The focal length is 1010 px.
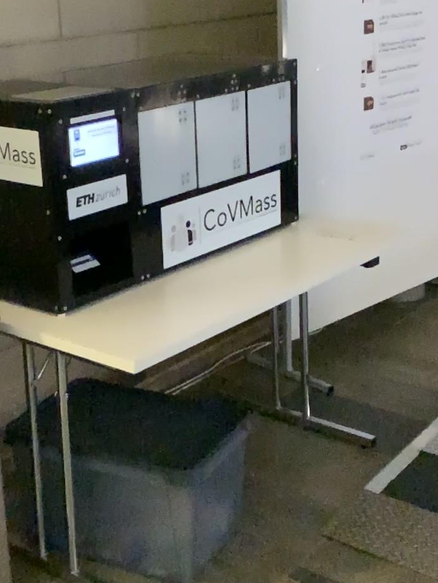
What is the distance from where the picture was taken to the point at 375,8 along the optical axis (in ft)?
12.1

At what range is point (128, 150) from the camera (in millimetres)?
2534

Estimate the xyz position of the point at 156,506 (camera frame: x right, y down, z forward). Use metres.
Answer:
(-0.16, 0.54, 2.58)

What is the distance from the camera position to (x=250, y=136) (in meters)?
2.94

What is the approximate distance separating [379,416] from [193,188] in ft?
3.73

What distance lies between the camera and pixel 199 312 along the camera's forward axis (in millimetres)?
2429

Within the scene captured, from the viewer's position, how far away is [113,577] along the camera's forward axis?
104 inches

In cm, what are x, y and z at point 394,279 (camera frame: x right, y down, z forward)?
(74, -5, 428)

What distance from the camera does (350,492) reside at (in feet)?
9.77

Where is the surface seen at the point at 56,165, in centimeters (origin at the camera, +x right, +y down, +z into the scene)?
(-39, -30, 238)

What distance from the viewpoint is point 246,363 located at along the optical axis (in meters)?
3.82

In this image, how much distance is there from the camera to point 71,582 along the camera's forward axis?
2640 millimetres

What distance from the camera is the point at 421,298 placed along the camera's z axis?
4.44m
